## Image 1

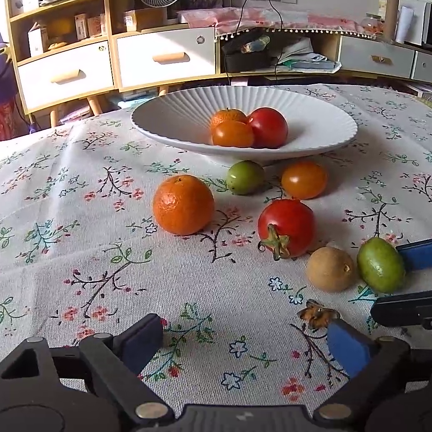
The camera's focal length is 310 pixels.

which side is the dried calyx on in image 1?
right
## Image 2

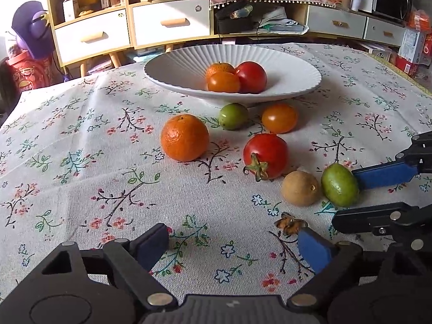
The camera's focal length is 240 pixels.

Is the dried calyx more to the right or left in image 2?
right
